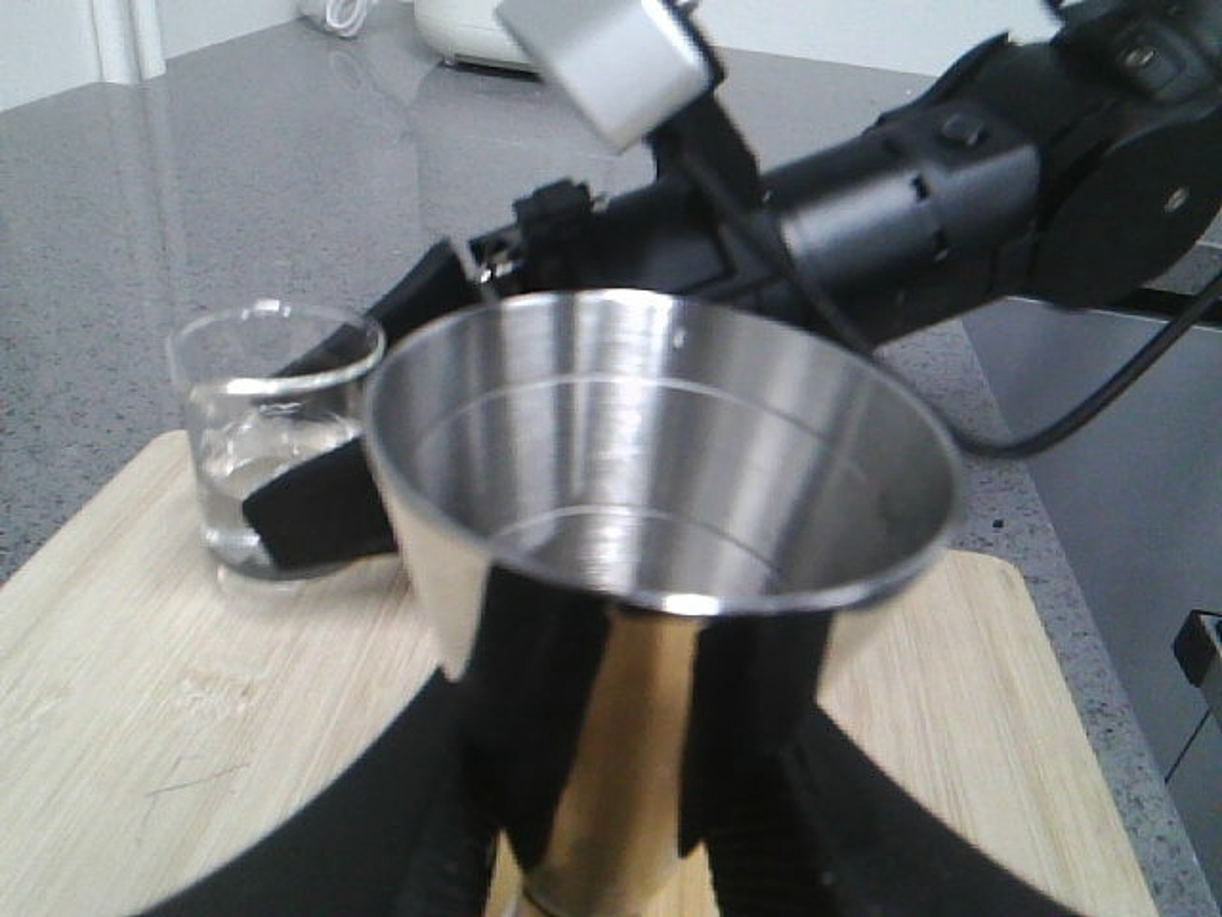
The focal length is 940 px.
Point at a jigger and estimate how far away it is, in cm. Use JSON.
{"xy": [642, 488], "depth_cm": 11.4}
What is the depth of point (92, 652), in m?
0.230
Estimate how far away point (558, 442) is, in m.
0.112
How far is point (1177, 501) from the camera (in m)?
0.789
